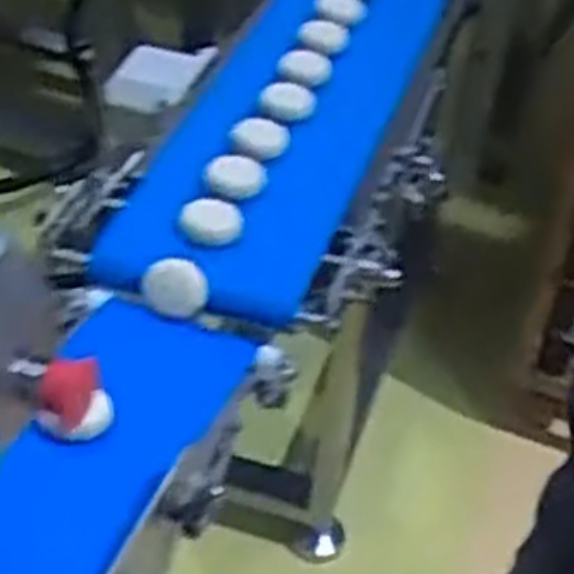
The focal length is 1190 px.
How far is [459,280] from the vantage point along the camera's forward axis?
212.9 cm

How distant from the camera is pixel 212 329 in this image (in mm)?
1074

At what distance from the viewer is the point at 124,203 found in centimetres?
116.6

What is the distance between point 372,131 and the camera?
1.269m

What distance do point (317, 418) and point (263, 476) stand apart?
0.386 ft

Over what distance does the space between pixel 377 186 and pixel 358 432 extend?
24.79 inches

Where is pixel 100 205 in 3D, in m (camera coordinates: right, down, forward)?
(-0.181, -0.079, 1.152)

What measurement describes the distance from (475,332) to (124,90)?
957 mm

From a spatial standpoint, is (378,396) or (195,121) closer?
(195,121)

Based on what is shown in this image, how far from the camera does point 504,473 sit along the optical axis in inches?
71.03

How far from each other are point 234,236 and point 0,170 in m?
1.212

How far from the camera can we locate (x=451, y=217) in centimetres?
210.3

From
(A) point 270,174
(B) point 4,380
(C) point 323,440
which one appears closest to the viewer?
(B) point 4,380

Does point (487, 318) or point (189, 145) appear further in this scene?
point (487, 318)

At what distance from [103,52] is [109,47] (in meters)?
0.027

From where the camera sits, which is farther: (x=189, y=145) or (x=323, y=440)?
(x=323, y=440)

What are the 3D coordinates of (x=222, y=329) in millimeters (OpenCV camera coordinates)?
(-58, 38, 1075)

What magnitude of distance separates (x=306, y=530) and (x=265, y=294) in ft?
2.169

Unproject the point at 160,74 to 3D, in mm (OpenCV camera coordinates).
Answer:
(-151, -253, 1415)

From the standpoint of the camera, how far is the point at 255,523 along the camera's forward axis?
163.8 cm

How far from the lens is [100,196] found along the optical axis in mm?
1152

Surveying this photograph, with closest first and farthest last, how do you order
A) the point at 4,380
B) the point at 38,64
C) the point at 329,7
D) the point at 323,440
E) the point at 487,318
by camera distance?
the point at 4,380
the point at 329,7
the point at 323,440
the point at 487,318
the point at 38,64

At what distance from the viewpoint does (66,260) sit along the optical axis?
1.062 metres
